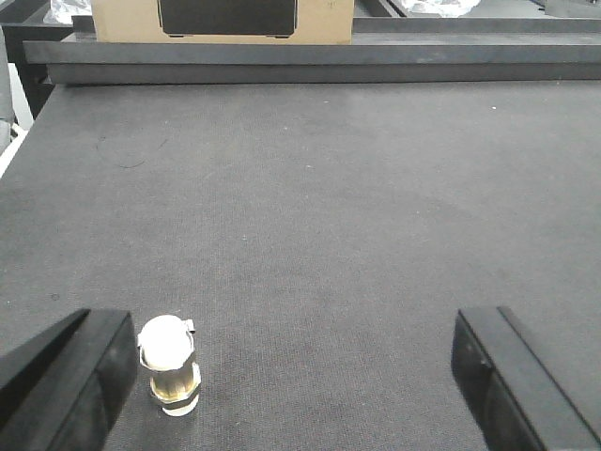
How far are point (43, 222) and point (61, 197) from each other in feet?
0.163

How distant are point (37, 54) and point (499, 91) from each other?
881 millimetres

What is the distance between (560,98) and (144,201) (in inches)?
32.71

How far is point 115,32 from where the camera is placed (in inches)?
33.06

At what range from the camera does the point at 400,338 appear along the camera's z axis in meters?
0.456

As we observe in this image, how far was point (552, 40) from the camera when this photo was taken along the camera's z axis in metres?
1.131

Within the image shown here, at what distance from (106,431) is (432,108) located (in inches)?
34.12

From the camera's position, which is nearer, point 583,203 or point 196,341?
point 196,341

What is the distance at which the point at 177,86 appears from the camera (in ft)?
2.912

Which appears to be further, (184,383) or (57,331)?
(184,383)

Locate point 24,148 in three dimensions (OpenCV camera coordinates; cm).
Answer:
(-39.1, -8.3, 69.2)

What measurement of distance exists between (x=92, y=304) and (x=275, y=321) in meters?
0.186

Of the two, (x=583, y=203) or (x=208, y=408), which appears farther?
(x=583, y=203)

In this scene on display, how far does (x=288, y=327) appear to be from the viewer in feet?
1.505

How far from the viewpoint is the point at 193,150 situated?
71.3 cm

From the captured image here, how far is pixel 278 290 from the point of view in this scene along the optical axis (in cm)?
49.6

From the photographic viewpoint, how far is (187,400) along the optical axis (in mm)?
373

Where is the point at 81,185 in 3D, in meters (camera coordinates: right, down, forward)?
(-0.281, -0.027, 0.631)

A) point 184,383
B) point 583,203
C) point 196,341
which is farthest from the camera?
point 583,203

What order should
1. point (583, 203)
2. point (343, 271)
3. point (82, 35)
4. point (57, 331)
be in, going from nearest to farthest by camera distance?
point (57, 331) → point (343, 271) → point (583, 203) → point (82, 35)

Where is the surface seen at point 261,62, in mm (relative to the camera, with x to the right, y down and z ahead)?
(-53, -272, 885)

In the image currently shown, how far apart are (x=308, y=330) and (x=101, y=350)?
0.379m

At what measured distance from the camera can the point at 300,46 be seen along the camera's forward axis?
0.881m
